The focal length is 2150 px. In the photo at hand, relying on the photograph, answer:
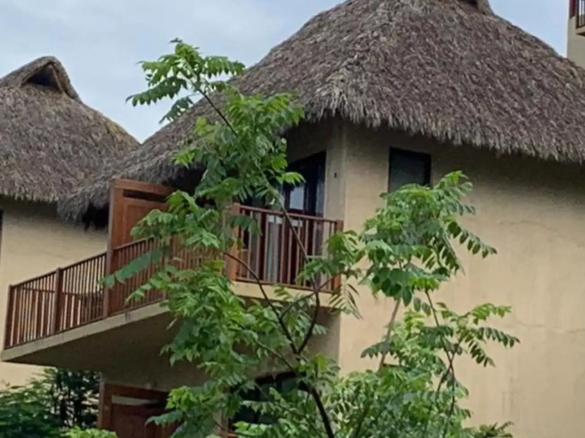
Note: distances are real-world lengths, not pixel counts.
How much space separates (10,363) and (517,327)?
10049 millimetres

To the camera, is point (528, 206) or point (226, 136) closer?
point (226, 136)

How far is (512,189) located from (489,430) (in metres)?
8.49

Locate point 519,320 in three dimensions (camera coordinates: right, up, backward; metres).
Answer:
(2.68, -1.21, -25.50)

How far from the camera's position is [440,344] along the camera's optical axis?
12814mm

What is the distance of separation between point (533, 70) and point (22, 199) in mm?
9653

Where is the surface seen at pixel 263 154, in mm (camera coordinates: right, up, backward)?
(-163, 358, -11964)

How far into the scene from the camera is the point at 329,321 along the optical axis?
24136mm

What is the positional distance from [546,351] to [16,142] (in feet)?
38.3

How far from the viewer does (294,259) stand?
24.6 meters

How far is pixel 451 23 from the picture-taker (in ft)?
89.6

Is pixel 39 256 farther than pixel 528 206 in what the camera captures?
Yes

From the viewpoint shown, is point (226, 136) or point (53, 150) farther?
point (53, 150)

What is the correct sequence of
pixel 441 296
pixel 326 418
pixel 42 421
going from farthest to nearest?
pixel 42 421 → pixel 441 296 → pixel 326 418

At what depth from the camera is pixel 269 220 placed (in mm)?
24408

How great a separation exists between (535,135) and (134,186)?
483 centimetres

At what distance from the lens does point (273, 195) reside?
12.1m

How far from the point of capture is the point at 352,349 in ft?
78.0

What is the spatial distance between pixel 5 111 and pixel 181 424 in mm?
20857

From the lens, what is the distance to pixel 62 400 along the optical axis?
31593mm

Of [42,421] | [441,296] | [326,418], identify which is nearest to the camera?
[326,418]

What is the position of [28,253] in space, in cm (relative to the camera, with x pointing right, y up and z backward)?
(-418, -55, -3405)

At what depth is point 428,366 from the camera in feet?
42.4
